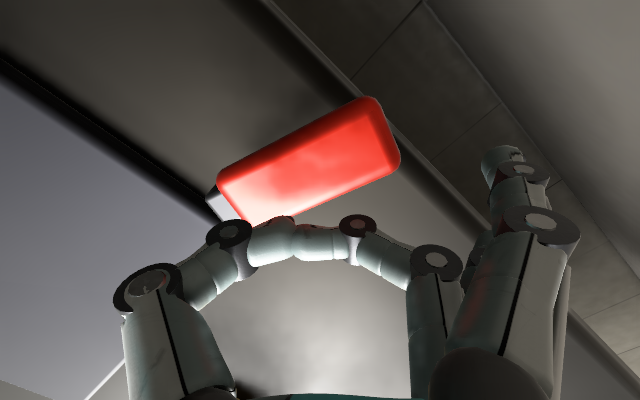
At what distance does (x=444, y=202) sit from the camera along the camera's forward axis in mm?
196

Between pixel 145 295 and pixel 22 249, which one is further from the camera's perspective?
pixel 22 249

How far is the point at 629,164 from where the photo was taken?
0.553 metres

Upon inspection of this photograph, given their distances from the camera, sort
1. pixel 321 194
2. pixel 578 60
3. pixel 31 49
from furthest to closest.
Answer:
1. pixel 578 60
2. pixel 31 49
3. pixel 321 194

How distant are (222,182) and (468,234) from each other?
0.585ft

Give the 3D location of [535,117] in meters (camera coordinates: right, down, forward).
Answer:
(0.593, -0.227, 0.767)

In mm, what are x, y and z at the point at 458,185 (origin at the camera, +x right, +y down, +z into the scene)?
(516, -54, 1038)

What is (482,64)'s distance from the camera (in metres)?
0.786

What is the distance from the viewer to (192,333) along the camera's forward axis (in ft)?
0.221

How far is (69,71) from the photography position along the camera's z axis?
0.163 metres

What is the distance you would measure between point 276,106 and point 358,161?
7.7cm

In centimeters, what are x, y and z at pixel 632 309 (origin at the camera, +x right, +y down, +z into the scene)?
(147.1, 51.5, 131.1)

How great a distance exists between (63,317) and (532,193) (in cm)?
35.2

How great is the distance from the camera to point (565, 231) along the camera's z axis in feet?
0.200

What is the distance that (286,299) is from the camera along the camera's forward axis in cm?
25.0

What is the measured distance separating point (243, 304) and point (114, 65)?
0.670 ft

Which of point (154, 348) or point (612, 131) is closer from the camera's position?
point (154, 348)

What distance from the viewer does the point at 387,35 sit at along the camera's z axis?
813mm

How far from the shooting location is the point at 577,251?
116.1 centimetres

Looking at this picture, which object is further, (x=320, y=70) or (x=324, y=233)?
(x=320, y=70)

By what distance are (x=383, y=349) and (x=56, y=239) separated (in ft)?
0.964

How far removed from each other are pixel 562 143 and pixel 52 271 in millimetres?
1038

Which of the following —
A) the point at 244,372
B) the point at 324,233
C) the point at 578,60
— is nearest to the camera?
the point at 324,233
